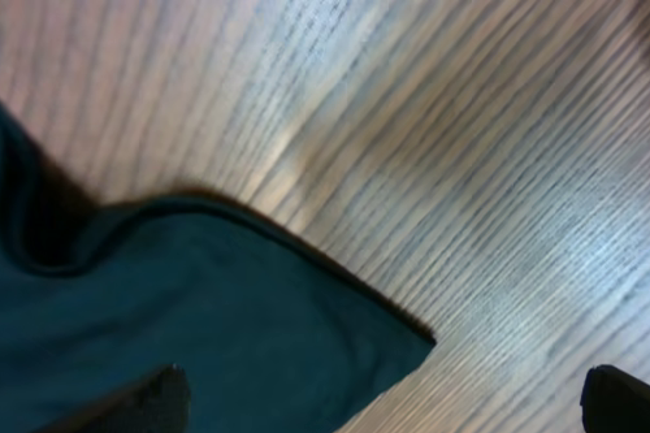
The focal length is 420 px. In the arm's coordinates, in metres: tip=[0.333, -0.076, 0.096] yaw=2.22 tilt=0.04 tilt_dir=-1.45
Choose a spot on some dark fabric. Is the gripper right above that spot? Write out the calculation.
Dark fabric: at (121, 290)
Spot straight below the gripper: (394, 217)
Gap right in the image: about -0.140 m
Gap up in the image: about -0.043 m
Image right, in the arm's axes = (cos(yaw), sin(yaw)) = (cos(2.22), sin(2.22)) = (-0.605, 0.797)
Image up, in the arm's axes = (-sin(yaw), cos(yaw)) = (-0.797, -0.605)
Move = gap right * image right + gap up * image up = -0.140 * (-0.605, 0.797) + (-0.043) * (-0.797, -0.605) = (0.119, -0.086) m
Goal = tip + move = (0.333, -0.076) + (0.119, -0.086) = (0.452, -0.162) m
Distance to move = sqrt(0.119^2 + (-0.086)^2) = 0.147 m
Lined up (within 0.02 m)? 0.147 >= 0.02, so no
